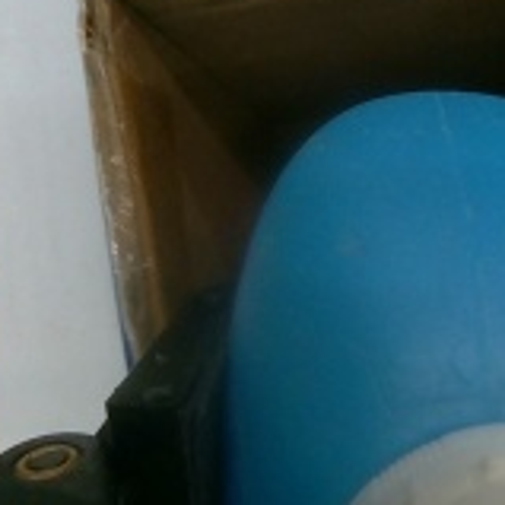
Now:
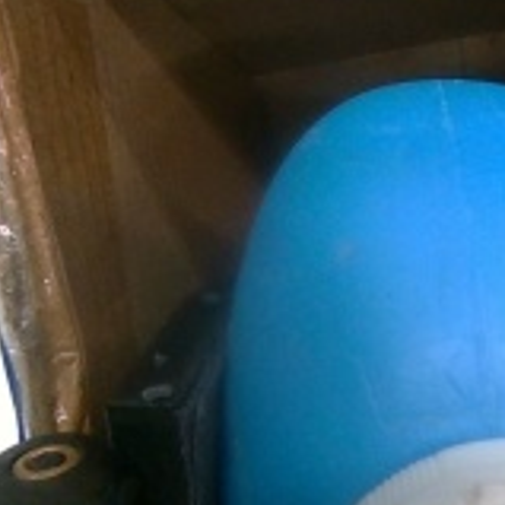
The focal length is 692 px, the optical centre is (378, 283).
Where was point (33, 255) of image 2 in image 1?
[144, 273]
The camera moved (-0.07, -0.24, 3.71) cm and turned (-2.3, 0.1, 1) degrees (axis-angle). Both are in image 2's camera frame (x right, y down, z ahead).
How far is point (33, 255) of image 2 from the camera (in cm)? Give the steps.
In image 1: (144, 273)
Lens distortion: small
With the camera's turn undone = (144, 273) rotated by (2.3, -0.1, -1) degrees = (142, 249)
Parallax in x = 142 - 33 = 109 px
Pixels from centre = 142 - 378 = -236 px
Depth = (focal length * move right - pixels from centre * move ahead) / parallax = (692 * (-0.07) - (-236) * 3.71) / 109 = (-48.44 - (-875.56)) / 109 = 827.12 / 109 = 7.6 cm
